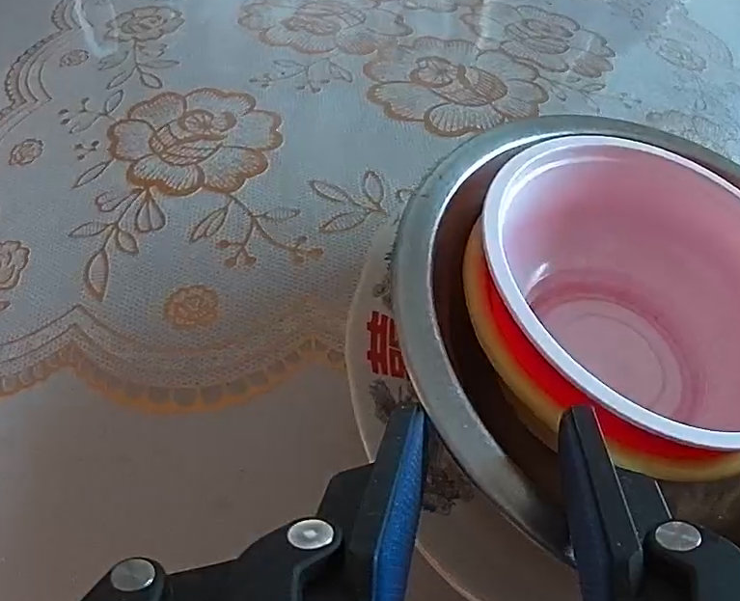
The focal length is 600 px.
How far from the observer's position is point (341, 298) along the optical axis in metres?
0.230

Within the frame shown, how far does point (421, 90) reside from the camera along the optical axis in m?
0.325

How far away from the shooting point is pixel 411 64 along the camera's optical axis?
1.125 feet

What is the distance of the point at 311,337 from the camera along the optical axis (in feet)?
0.714

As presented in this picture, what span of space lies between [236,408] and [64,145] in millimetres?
177

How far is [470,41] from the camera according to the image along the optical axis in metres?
0.370

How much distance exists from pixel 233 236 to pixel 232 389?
71 millimetres

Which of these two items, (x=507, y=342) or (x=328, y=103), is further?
(x=328, y=103)

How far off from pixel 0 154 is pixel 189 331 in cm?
16.4

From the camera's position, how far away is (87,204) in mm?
248

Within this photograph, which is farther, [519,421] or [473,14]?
[473,14]

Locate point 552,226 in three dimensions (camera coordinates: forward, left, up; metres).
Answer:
(0.178, -0.057, 0.023)

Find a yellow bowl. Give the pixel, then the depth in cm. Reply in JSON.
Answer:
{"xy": [490, 316], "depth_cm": 13.4}

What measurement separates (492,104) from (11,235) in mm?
265

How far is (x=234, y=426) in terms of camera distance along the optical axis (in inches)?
7.60

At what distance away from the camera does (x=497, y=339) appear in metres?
0.131

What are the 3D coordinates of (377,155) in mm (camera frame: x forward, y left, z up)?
(285, -3, 70)

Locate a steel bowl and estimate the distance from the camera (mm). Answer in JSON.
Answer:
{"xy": [424, 307], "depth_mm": 134}

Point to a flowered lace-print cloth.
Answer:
(186,141)

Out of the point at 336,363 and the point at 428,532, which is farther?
the point at 336,363
